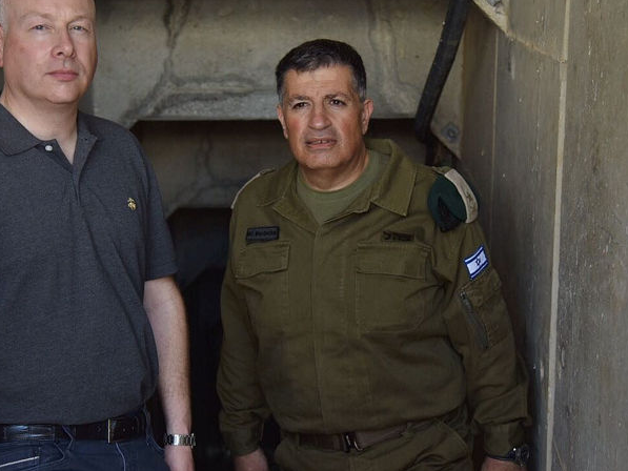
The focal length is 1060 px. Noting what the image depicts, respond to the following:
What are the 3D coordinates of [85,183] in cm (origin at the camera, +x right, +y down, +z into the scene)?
(-46, -11, 213)

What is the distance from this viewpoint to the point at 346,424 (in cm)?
261

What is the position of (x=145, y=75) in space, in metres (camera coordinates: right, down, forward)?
(-0.61, -0.58, 3.80)

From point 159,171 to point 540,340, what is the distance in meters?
2.50

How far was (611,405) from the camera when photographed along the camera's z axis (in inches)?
67.4

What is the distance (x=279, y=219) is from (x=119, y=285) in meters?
0.67

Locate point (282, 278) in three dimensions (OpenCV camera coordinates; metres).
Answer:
(-0.08, 0.11, 2.64)

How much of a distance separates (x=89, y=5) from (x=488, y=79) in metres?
1.48

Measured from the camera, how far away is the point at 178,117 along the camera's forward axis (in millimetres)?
3857

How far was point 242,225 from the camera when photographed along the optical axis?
2768 millimetres

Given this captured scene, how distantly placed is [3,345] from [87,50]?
2.06 feet

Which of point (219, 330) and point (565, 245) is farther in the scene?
point (219, 330)

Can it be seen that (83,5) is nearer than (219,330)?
Yes

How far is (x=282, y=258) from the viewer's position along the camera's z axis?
264 centimetres

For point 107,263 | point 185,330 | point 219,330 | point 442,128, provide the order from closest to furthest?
point 107,263
point 185,330
point 442,128
point 219,330

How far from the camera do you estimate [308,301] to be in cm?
261

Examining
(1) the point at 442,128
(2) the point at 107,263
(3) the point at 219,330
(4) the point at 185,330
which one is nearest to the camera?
(2) the point at 107,263

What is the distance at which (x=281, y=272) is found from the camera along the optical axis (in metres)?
2.64

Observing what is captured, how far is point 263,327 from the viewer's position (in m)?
2.68

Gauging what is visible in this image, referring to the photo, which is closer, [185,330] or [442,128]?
[185,330]

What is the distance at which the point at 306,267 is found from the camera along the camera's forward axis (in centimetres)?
263

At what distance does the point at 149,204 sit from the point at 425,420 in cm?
87

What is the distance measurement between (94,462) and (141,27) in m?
2.10
